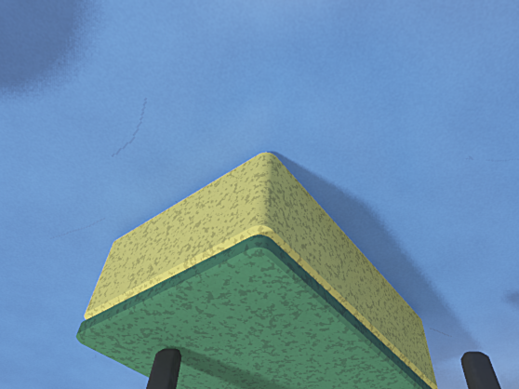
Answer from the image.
side offset from the jaws to the sponge seen at (x=263, y=312)	16 millimeters left
the spot at (x=243, y=71) ahead of fingertips along the gripper's pointing direction	42 millimeters
gripper tip distance to the spot at (x=512, y=306)	97 millimeters
the sponge seen at (x=263, y=312) depth estimate	115 millimeters
